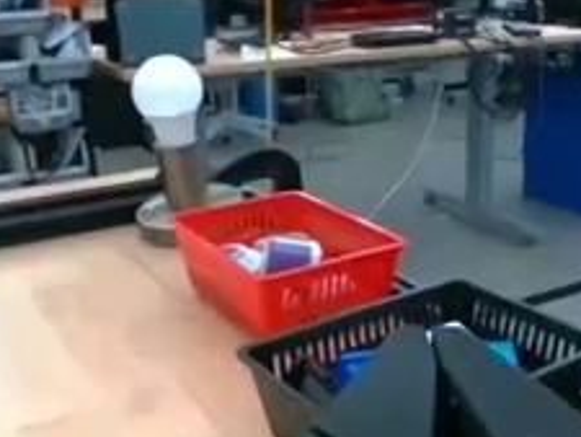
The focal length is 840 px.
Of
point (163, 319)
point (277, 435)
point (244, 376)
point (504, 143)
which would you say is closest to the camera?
point (277, 435)

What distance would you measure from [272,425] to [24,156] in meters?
2.04

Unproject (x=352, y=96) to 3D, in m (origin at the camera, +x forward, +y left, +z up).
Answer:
(4.739, -0.360, 0.687)

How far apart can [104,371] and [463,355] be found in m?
0.45

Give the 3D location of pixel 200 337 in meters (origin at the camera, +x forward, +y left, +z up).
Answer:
(0.557, 0.058, -0.078)

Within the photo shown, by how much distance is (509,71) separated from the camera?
133.49 inches

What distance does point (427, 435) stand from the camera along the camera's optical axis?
7.3 cm

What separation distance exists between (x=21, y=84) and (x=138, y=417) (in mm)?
1952

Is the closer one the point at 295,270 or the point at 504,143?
the point at 295,270

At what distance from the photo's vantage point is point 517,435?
0.07m

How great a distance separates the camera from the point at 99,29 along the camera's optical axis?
2.41m

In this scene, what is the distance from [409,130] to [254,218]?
4.17 metres

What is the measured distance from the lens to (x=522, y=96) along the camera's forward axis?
3415 millimetres

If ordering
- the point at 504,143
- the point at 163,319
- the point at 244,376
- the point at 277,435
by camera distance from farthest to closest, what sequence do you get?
the point at 504,143 > the point at 163,319 > the point at 244,376 > the point at 277,435

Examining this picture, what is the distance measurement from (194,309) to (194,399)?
12.4cm

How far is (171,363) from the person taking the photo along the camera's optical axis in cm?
52.3

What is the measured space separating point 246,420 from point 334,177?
11.610 feet

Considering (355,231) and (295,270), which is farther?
(355,231)

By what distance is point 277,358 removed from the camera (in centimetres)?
42.7

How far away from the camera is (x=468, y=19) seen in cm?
294.4

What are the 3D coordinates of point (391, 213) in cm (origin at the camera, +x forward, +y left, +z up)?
(341.0, -41.7, 2.1)

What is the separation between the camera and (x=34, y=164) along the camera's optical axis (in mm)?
2332
